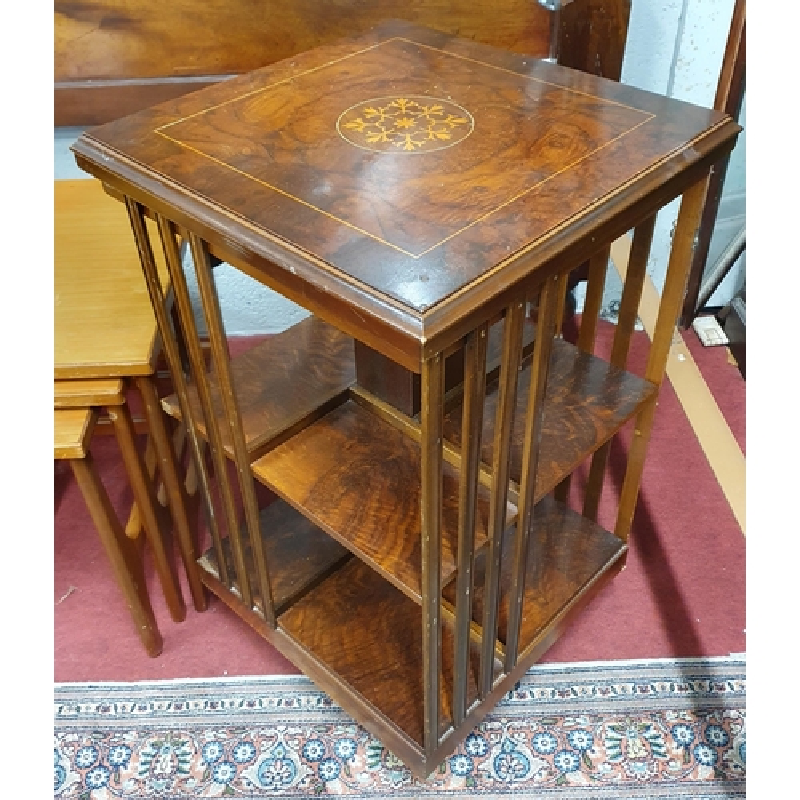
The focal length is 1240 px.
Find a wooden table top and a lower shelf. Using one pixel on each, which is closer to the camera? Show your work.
Wooden table top: pixel (405, 175), depth ≈ 138.0 cm
Lower shelf: pixel (389, 628), depth ≈ 180.1 cm
Depths: 138.0 < 180.1
Closer: wooden table top
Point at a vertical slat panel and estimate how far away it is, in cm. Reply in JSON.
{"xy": [469, 508], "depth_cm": 138.7}
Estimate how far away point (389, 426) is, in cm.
164.2
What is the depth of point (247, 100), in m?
1.520
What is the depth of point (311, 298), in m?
1.286
